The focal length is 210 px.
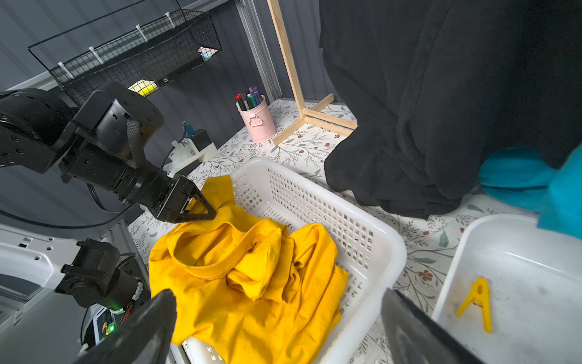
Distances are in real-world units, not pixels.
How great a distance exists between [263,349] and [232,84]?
0.786 metres

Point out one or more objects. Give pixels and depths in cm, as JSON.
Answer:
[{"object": "yellow clothespin", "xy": [476, 302], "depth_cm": 27.4}]

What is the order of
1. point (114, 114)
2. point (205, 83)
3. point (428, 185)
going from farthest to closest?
point (205, 83)
point (428, 185)
point (114, 114)

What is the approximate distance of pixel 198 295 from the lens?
27.7 cm

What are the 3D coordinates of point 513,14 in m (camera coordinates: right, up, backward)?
(0.156, 0.110, -0.156)

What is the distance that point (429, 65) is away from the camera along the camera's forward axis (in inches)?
7.93

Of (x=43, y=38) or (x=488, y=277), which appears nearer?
(x=488, y=277)

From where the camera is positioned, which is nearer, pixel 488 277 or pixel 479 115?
pixel 479 115

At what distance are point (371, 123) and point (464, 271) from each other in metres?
0.274

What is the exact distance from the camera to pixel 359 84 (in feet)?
1.402

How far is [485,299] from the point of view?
0.267 m

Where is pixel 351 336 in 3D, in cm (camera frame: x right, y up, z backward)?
(5.9, -14.1, -21.1)

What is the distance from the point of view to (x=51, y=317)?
470 mm

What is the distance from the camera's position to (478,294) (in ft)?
0.893

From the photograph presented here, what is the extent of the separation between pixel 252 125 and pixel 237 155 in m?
0.106

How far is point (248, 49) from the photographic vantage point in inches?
31.69

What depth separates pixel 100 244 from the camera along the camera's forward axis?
0.381 m

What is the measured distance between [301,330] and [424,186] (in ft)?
0.920
